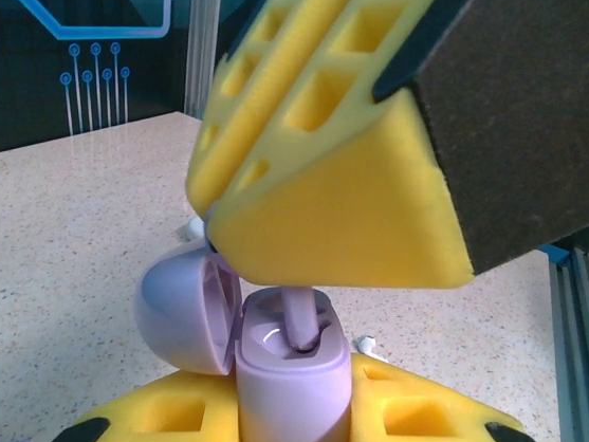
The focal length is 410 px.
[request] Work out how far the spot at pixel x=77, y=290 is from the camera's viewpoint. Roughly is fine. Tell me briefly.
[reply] I'd estimate 36 centimetres.
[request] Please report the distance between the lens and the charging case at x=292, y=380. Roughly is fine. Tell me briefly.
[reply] It's 6 centimetres away.
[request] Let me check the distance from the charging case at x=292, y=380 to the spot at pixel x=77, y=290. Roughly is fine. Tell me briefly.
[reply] 36 centimetres
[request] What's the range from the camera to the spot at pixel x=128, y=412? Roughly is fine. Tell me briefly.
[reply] I'd estimate 7 centimetres.
